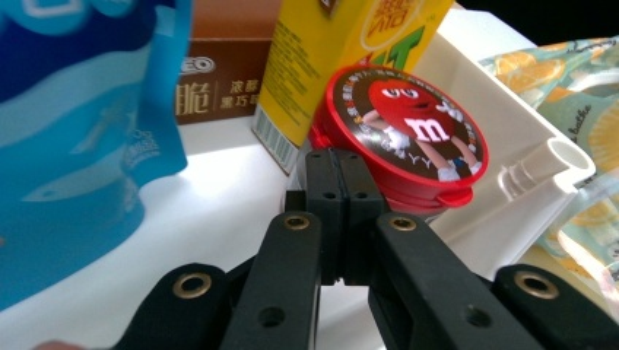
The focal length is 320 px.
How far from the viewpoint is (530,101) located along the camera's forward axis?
0.172 m

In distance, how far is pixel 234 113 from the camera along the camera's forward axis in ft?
0.614

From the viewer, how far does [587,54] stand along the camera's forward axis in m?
0.192

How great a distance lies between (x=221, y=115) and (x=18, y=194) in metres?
0.114

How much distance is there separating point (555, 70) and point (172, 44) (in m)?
0.205

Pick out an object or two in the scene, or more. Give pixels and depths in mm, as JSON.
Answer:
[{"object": "brown box", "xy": [221, 80], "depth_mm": 164}, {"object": "yellow drink carton", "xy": [343, 50], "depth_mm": 120}]

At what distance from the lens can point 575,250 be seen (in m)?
0.149

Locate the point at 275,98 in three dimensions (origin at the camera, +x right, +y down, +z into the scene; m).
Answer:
(-0.017, -0.038, 0.158)

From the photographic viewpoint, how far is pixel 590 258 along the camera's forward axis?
14.9cm

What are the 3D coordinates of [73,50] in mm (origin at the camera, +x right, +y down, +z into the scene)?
(-52, -27, 69)

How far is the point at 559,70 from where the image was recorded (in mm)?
183

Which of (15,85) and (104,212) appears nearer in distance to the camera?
(15,85)

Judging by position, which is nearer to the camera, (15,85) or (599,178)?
(15,85)

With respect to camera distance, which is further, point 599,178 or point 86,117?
point 599,178

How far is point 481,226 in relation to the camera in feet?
0.439

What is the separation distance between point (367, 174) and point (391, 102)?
0.112ft

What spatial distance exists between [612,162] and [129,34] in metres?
0.185

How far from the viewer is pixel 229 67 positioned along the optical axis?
0.160 meters
